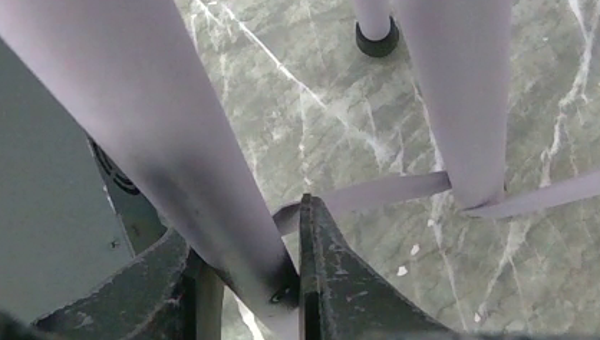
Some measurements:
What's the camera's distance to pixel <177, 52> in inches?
2.5

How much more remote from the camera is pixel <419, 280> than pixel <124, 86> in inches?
8.1

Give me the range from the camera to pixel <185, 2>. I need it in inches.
13.2

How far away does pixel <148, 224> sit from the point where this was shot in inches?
11.4

